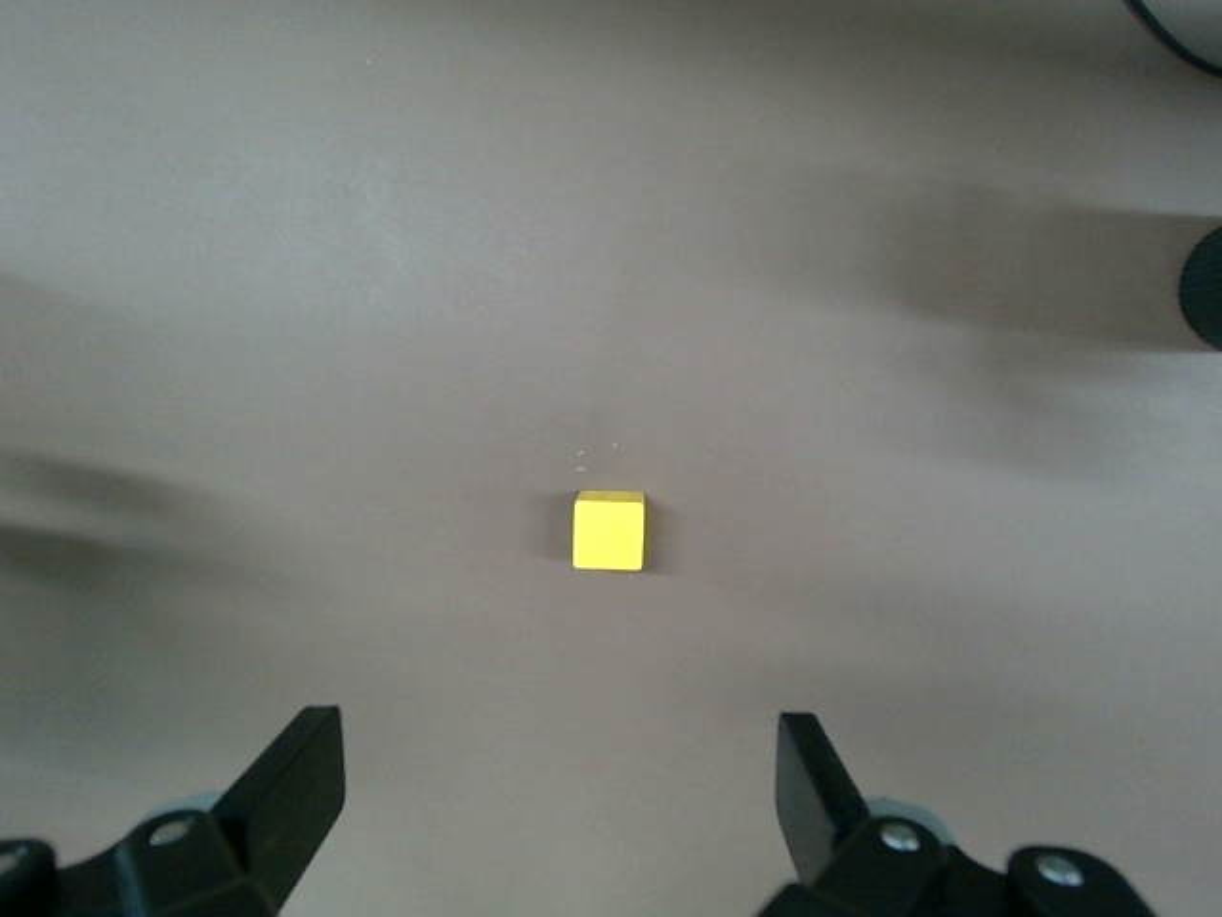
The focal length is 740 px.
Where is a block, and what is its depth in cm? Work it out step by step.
Position in the image: (608, 533)
Opposite edges: (610, 491), (610, 570)
Size in pixels = 570 - 491 = 79 px
Physical size ≈ 5.6 cm
Distance from the camera = focal length × physical size / size in pixels = 740 × 5.6 / 79 = 52.5 cm
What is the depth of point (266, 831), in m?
0.12
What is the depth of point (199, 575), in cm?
59.8
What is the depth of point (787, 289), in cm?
54.5
